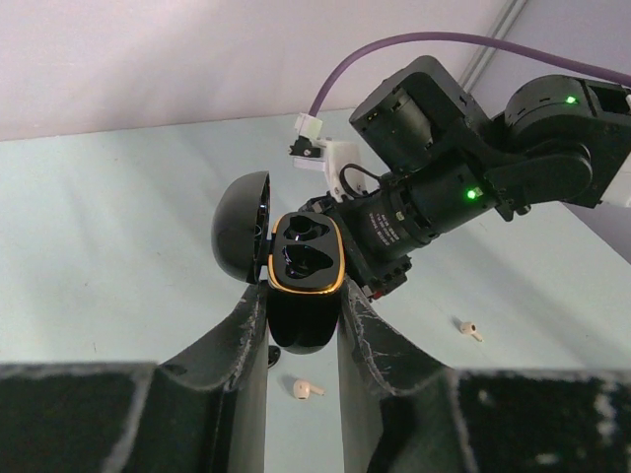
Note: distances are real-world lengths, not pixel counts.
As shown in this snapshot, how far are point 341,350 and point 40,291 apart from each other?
1.270ft

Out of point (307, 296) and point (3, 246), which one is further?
point (3, 246)

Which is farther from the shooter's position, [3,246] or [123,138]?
[123,138]

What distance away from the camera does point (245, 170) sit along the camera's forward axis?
0.580 metres

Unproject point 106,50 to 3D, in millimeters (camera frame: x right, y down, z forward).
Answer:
(-241, -215, 486)

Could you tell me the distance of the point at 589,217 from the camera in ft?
2.686

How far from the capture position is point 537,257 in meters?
0.661

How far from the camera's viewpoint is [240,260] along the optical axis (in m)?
0.114

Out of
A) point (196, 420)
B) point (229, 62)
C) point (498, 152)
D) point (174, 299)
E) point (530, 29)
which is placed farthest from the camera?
point (530, 29)

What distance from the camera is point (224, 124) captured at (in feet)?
2.082

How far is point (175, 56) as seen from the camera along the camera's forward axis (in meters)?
0.536

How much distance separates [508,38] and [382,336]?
3.146 ft

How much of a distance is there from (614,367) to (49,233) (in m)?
0.697

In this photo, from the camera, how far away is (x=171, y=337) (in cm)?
39.4

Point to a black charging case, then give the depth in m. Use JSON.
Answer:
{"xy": [308, 267], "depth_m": 0.123}

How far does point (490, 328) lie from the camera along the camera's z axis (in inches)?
20.85

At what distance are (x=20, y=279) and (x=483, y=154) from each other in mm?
407

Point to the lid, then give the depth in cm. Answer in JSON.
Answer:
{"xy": [240, 227], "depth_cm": 11.4}

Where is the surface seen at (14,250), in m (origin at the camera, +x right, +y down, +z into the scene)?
(-0.289, 0.014, 0.402)
